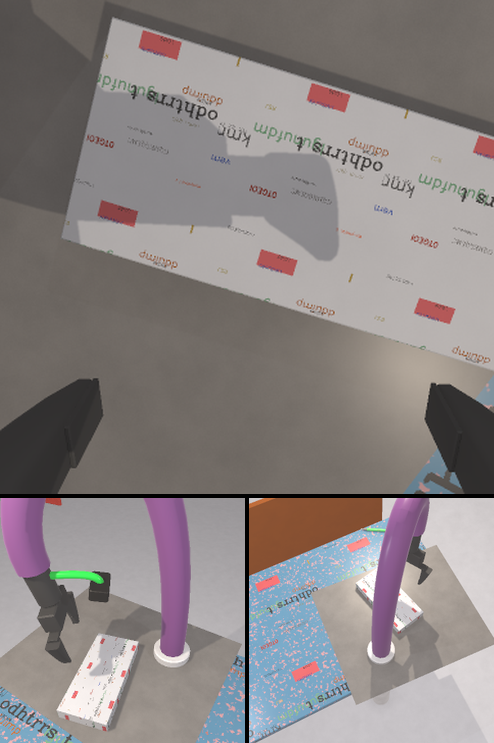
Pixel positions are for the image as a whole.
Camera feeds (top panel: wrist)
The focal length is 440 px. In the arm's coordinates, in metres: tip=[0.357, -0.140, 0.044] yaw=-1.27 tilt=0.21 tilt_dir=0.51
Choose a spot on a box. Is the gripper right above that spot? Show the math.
Box: pixel (316, 197)
Where the gripper would land: (275, 305)
Error right in the image ~ 0.018 m
Error up in the image ~ 0.062 m
Image right, in the arm's axes = (cos(yaw), sin(yaw)) = (cos(-1.27), sin(-1.27)) = (0.296, -0.955)
Image up, in the arm's axes = (-sin(yaw), cos(yaw)) = (0.955, 0.296)
Move = error right * image right + error up * image up = 0.018 * (0.296, -0.955) + 0.062 * (0.955, 0.296) = (0.065, 0.001) m
Target = tip + move = (0.357, -0.140) + (0.065, 0.001) = (0.422, -0.139) m
Distance to move = sqrt(0.065**2 + 0.001**2) = 0.065 m
Lined up (within 0.02 m)? 0.065 >= 0.02, so no
